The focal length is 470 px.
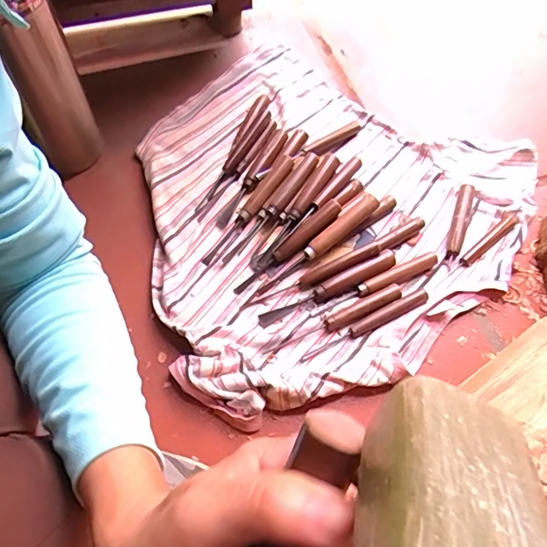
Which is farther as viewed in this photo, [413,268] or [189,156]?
[189,156]

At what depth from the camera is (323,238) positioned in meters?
0.61

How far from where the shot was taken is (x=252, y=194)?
65.2cm

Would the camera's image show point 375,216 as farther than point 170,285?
Yes

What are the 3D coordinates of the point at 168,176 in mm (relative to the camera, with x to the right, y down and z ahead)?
(-146, -134, 653)

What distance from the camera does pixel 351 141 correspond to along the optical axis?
76.1 cm

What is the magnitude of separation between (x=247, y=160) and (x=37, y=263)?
430 millimetres

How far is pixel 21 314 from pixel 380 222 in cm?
49.4

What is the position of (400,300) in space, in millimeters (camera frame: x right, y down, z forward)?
(160, 34, 592)

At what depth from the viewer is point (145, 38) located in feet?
2.70

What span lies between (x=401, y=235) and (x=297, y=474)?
52.6cm

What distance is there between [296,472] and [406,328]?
1.503 feet

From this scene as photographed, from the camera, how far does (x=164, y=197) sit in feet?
2.07

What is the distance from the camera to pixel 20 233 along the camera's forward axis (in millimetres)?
262

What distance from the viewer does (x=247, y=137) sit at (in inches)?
27.34

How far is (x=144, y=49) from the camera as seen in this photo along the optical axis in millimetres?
818

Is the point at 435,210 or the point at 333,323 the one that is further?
the point at 435,210

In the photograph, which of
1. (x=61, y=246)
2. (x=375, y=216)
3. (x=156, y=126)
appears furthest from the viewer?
(x=156, y=126)

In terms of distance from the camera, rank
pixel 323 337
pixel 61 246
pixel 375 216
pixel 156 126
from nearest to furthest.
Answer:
pixel 61 246, pixel 323 337, pixel 375 216, pixel 156 126

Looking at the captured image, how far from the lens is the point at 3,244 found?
25.9 centimetres

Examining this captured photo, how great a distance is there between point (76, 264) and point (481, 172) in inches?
25.33

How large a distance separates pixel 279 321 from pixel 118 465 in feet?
1.21

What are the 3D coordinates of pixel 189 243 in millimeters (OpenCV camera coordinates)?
(-109, -39, 609)
